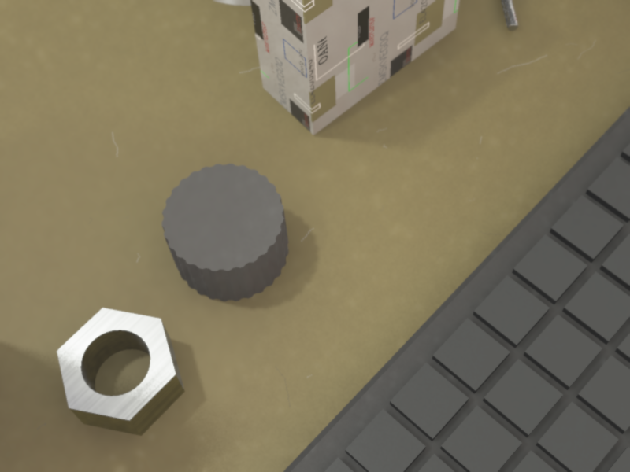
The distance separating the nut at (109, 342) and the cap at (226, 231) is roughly 5.0 cm.
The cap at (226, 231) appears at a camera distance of 28.8 cm.
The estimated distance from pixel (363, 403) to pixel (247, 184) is 7.8 cm.
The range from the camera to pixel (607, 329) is 27.5 cm.
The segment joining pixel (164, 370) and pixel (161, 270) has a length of 4.5 cm.
